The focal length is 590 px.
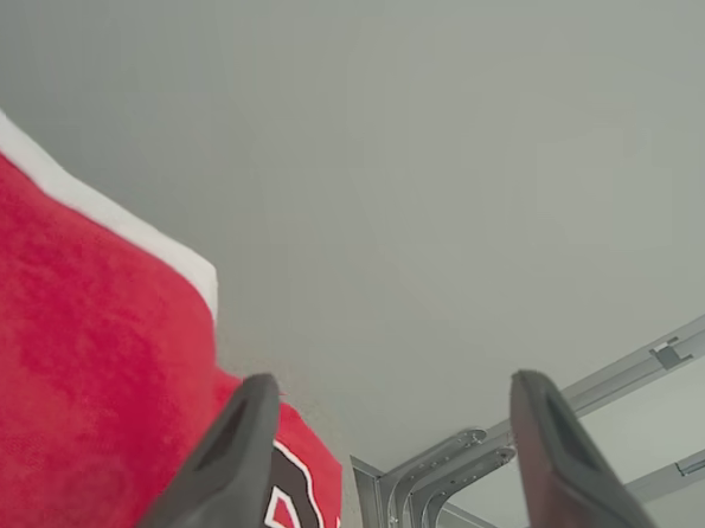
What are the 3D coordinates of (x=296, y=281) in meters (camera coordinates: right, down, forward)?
(-0.054, 0.018, 0.580)

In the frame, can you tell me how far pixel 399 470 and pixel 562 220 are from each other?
40.5cm

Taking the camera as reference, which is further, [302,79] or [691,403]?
[691,403]

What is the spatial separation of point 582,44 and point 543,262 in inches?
7.98

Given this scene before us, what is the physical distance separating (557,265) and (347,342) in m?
0.23

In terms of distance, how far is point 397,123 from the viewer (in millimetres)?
482

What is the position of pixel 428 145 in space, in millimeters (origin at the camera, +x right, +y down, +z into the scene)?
(63, -97, 494)

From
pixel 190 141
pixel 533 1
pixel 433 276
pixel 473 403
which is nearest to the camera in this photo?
pixel 533 1

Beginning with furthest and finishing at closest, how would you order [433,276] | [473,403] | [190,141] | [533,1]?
[473,403], [433,276], [190,141], [533,1]

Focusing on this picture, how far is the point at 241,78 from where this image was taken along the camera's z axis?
462mm

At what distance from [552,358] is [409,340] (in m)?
0.17

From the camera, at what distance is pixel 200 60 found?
1.485 feet

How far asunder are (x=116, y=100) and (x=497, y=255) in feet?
1.15

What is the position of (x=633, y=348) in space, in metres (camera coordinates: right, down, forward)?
(0.318, 0.095, 0.640)

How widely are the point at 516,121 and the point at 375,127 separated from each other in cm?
11.3

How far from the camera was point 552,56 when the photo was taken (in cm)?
44.9

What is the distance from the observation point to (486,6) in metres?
0.43

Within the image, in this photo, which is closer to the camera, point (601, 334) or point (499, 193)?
point (499, 193)

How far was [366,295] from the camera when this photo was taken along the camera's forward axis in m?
0.59

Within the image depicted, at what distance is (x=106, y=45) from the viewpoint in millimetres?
446

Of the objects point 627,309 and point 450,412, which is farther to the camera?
point 450,412

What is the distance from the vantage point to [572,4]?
428 mm

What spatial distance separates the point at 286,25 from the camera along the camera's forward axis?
43.8 cm
